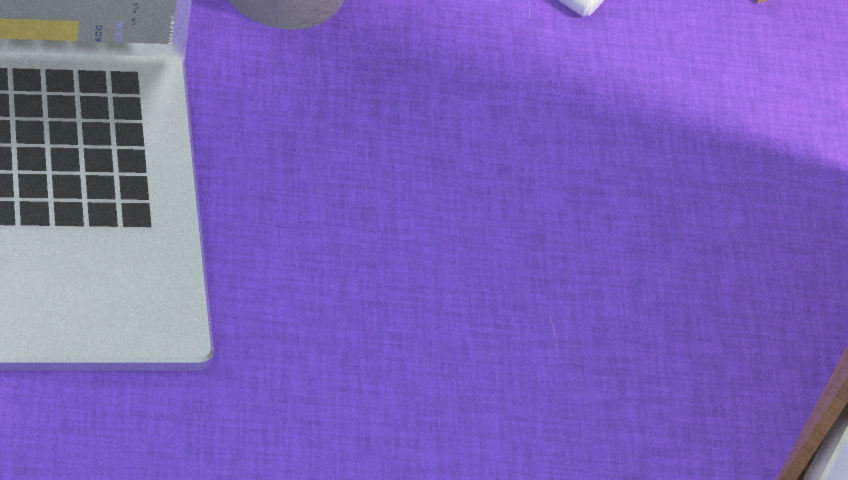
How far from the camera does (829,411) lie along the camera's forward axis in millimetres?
1332

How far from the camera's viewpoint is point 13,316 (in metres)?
1.384

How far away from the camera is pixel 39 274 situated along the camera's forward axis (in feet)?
4.604

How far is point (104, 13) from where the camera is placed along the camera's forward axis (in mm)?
1485

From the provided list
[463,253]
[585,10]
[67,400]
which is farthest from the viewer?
[585,10]

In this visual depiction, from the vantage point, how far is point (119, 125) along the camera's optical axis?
1473 millimetres

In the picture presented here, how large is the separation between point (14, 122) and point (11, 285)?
113 mm

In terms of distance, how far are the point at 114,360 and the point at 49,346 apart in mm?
36

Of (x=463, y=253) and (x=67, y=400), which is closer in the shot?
(x=67, y=400)

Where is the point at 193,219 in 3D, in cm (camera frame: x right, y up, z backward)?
(-13.1, 1.2, -144.7)

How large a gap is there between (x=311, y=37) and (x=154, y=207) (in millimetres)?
176

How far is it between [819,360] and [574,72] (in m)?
0.241

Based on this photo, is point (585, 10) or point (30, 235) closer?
point (30, 235)

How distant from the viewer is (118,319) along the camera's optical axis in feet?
4.585

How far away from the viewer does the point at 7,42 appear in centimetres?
148.4

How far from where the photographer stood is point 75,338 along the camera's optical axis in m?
1.385

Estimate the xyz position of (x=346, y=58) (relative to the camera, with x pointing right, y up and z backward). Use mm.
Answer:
(-47, 111, -1556)

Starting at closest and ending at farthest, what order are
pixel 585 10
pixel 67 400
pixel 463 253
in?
1. pixel 67 400
2. pixel 463 253
3. pixel 585 10

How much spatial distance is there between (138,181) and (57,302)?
96mm

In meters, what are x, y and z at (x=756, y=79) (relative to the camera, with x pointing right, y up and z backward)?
(0.211, 0.102, -1.618)

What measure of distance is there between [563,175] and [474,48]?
10.5 centimetres

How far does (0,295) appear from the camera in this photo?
4.561ft
